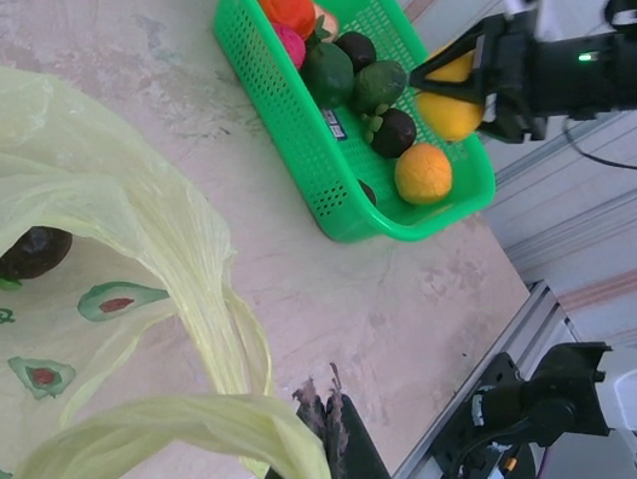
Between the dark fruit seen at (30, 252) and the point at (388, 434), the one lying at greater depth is the point at (388, 434).
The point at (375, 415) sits 449 mm from the camera.
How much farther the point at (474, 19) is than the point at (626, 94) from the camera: 366 mm.
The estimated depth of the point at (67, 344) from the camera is 302 mm.
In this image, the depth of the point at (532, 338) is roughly 669 mm.
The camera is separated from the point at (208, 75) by 507 mm.
